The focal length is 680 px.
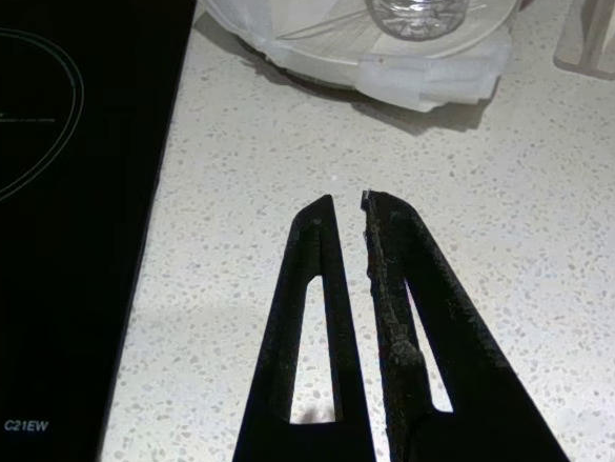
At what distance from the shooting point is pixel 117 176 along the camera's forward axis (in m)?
0.409

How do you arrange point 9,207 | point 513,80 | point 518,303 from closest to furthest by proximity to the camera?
1. point 518,303
2. point 9,207
3. point 513,80

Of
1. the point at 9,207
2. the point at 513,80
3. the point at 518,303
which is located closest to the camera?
the point at 518,303

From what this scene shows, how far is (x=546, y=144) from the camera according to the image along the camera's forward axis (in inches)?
16.38

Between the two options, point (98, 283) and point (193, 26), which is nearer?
point (98, 283)

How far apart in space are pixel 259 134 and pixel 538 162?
173 mm

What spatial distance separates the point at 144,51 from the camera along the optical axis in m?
0.478

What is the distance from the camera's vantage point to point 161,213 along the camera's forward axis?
395 mm

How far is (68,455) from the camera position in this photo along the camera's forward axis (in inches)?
12.10

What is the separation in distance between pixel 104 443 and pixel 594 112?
349 mm

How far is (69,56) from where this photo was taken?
47.7 cm

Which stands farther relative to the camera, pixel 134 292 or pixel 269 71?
pixel 269 71

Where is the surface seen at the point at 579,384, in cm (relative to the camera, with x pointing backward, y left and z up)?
(-32.4, -13.1, -7.4)

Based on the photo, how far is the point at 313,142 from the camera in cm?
42.4

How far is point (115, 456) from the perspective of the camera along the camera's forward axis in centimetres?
31.0

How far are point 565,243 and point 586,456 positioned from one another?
11.9 centimetres

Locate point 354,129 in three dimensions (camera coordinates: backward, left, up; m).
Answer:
(-0.429, -0.030, 0.064)

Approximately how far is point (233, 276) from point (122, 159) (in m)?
0.113

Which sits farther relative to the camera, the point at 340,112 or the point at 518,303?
the point at 340,112

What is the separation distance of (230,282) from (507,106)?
21.4cm

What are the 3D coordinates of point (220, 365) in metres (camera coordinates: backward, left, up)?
(-0.336, 0.044, -0.067)

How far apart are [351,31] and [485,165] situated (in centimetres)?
12.6

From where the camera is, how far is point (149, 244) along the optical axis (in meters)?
0.381
